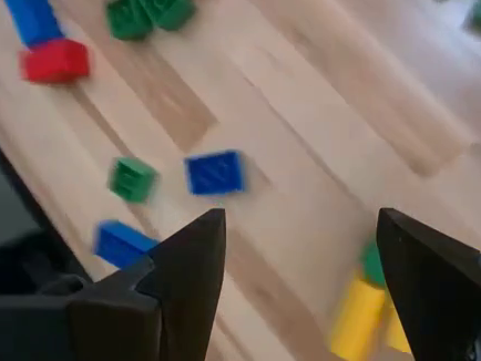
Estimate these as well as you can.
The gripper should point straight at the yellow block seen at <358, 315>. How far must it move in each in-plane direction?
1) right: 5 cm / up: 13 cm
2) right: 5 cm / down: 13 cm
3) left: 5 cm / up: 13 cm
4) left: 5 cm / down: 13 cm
2
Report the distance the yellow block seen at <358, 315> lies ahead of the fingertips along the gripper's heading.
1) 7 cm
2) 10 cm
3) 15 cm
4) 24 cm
2
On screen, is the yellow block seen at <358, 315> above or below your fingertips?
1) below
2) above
1
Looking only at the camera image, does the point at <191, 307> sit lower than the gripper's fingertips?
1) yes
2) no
1
